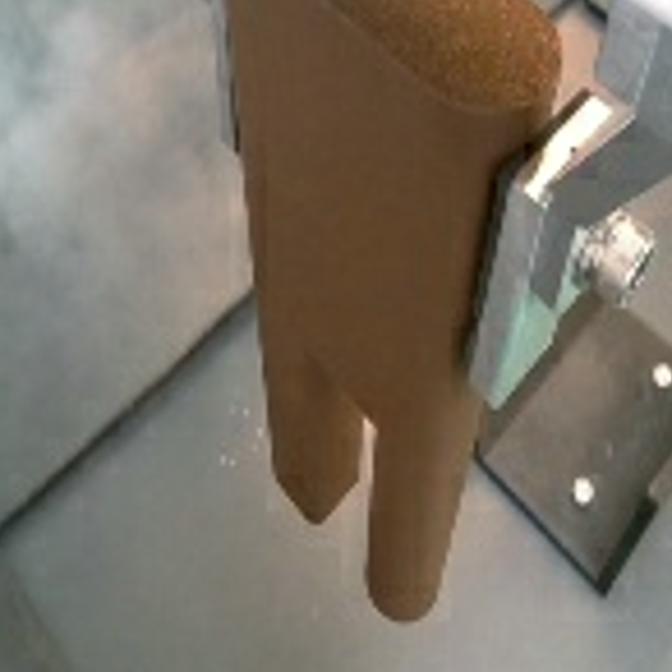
Estimate the distance from the camera to the surface at (568,536). Tell me briefly.
=> Close to 354 mm.
How do the surface at (108,651) and the surface at (434,103) compare, which is closer to the camera? Tell me briefly.
=> I'd say the surface at (434,103).
What's the camera's distance to the surface at (338,255)? Tell me briefly.
=> Maybe 149 mm.
The surface at (62,623) further away than the surface at (416,513)? Yes or no?
=> yes
Check whether the distance from the camera to the surface at (665,246) is below 200 mm. Yes or no?
=> no
Judging from the image, how far is the surface at (568,536) from the surface at (665,246)? Tell me briefly.
=> 174 mm
distance from the surface at (62,623) to the surface at (108,651)? Tell me briefly.
=> Around 26 mm, point to point.
For the log: distance between the surface at (416,513) and the surface at (434,103)? Tell me briefly.
=> Roughly 93 mm in a straight line.
